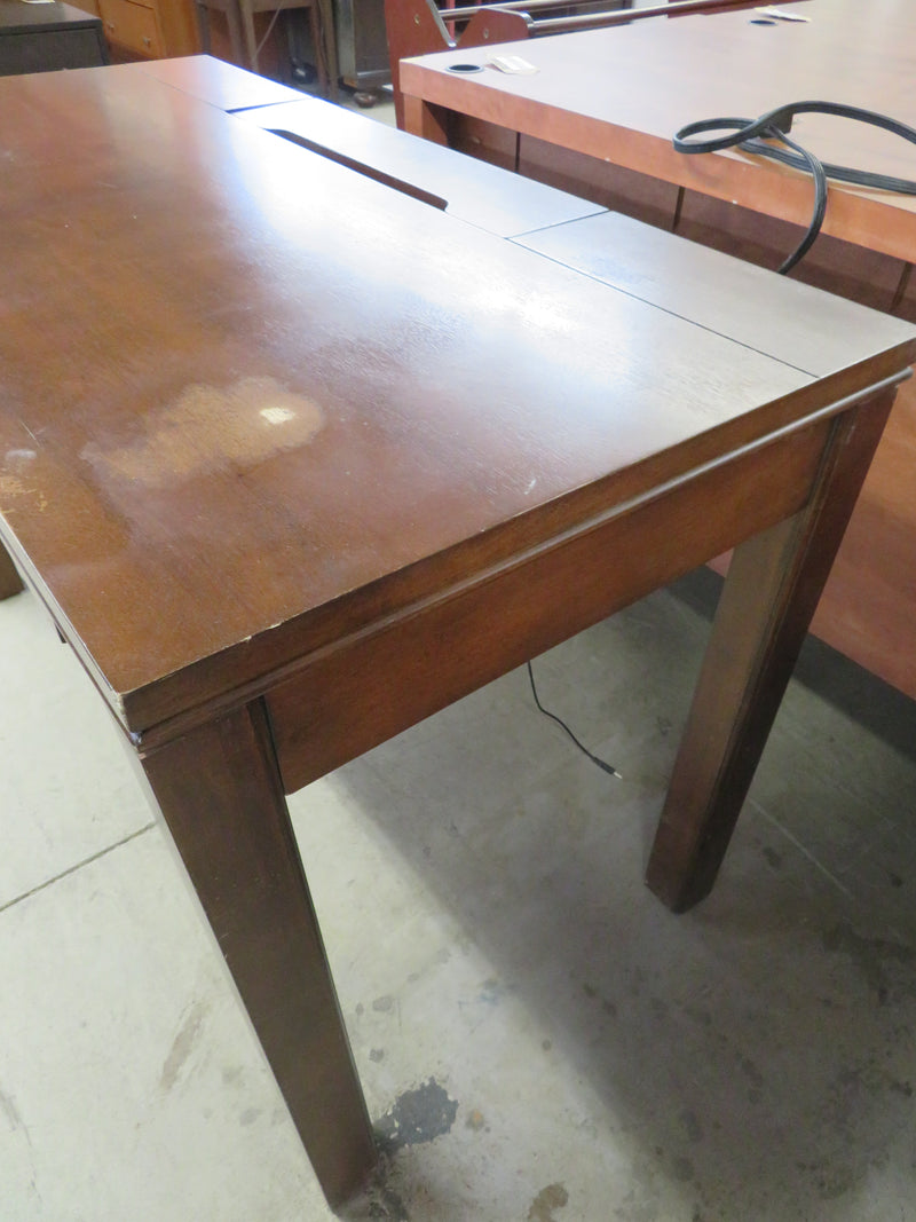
From the image, the width of the desk leg @ (756, 662) is estimated at nine centimetres.
From where the picture was taken, the desk leg @ (756, 662) is about one hundred twenty centimetres away.
